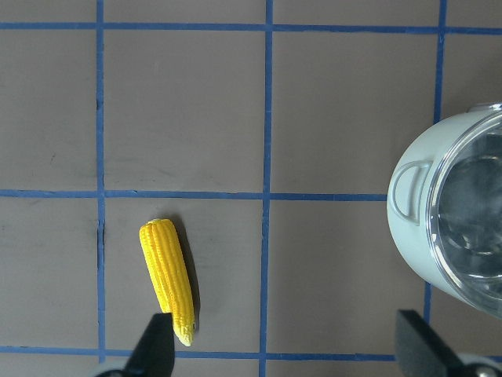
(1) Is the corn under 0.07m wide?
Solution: yes
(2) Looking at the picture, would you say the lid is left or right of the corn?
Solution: right
